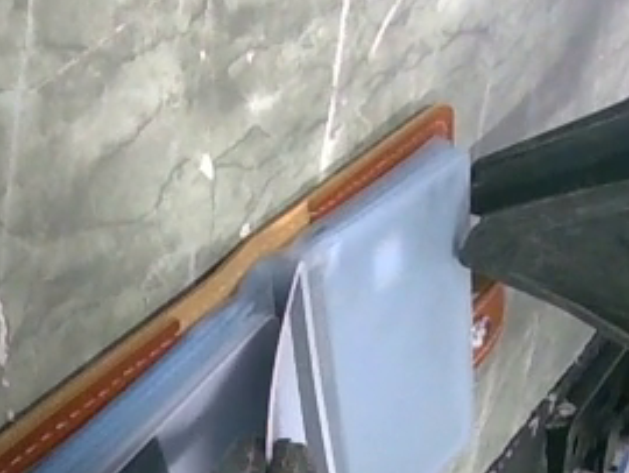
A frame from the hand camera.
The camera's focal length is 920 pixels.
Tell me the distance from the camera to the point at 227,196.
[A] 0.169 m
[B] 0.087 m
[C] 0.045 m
A
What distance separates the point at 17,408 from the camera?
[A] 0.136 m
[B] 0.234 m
A
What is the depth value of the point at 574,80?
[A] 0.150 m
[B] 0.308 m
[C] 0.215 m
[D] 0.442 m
B
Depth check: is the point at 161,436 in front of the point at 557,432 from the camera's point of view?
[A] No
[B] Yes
B
